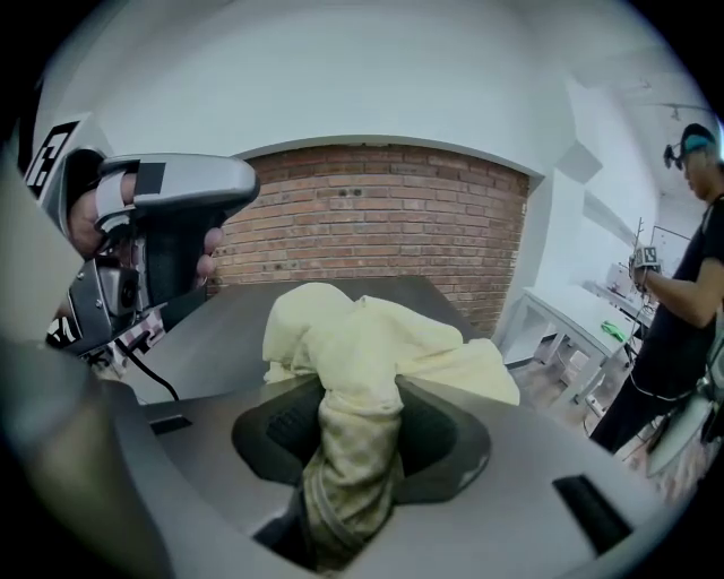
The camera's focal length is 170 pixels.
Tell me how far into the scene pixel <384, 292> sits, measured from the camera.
0.74m
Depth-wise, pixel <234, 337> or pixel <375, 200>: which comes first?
pixel <234, 337>
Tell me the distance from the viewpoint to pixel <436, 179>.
0.69m
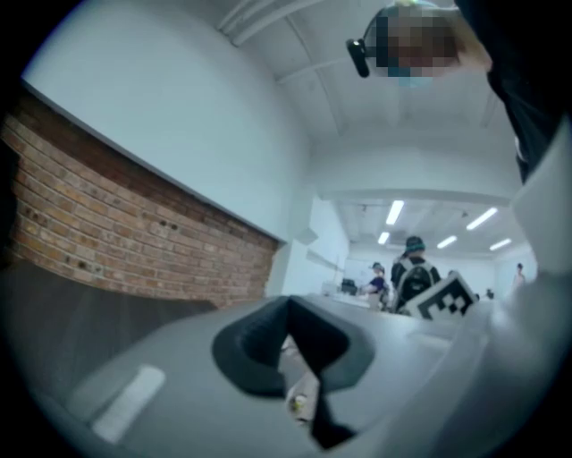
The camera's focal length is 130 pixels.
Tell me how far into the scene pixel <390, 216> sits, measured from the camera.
2.76m
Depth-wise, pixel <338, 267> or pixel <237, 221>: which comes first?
pixel <237, 221>
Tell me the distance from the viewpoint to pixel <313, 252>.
2.09m
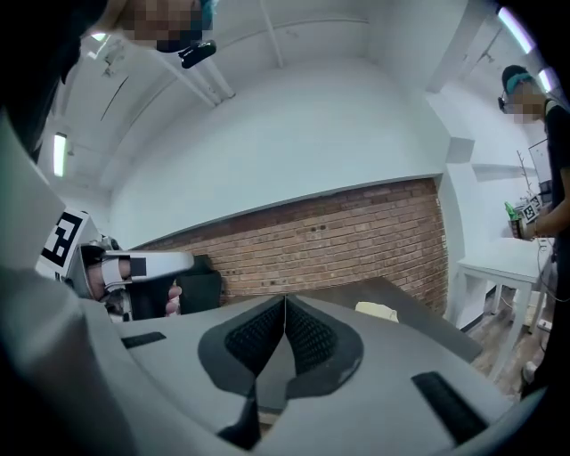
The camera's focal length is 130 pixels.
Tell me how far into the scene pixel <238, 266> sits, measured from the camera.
1.07m
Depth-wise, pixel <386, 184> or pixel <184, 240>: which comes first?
pixel <386, 184>
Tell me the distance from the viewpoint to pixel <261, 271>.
1.02m
